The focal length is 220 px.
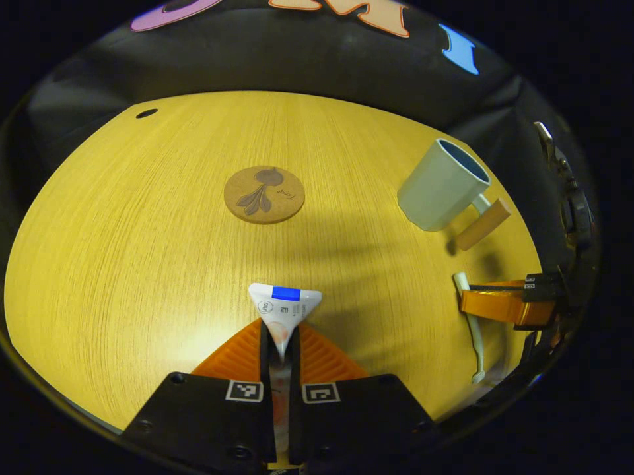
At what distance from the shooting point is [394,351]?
0.485 feet

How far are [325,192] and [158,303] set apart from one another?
0.661ft

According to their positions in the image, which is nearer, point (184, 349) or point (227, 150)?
point (184, 349)

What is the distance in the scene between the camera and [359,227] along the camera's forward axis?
0.688 feet

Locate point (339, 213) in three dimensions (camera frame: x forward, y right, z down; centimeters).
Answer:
(21.3, 2.3, -2.8)

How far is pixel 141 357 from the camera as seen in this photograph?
0.092 m

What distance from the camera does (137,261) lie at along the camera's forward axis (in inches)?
5.20

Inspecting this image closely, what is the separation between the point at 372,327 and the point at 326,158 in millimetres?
235

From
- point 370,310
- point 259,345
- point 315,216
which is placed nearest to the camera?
point 259,345

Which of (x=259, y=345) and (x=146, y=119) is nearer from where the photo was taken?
(x=259, y=345)

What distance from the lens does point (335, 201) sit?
222mm

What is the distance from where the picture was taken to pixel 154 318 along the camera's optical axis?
114 millimetres

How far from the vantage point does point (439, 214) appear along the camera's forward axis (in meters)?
0.203

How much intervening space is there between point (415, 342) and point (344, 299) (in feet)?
0.287

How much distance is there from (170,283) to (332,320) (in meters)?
0.132

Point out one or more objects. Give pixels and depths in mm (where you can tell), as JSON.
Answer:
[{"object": "cup", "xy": [442, 185], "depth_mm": 176}, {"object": "round cork coaster", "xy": [264, 194], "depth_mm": 198}, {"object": "toothbrush", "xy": [476, 342]}, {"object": "white toothpaste tube", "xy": [283, 305], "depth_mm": 122}, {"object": "wooden desktop", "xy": [125, 231], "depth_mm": 141}]

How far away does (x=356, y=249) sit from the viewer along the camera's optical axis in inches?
7.62

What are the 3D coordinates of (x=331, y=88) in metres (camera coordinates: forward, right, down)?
(0.417, 0.059, -0.437)
